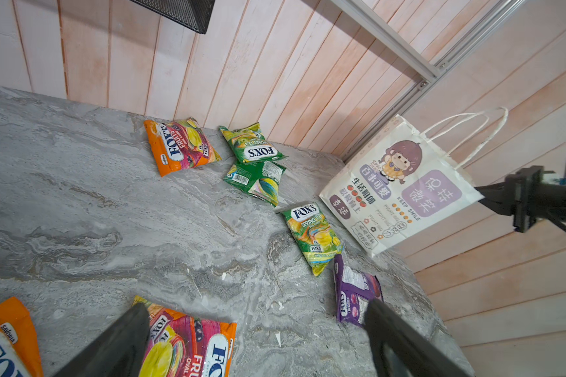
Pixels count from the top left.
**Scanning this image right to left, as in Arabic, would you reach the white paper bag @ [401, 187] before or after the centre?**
before

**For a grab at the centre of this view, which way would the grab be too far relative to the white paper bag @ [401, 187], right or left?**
left

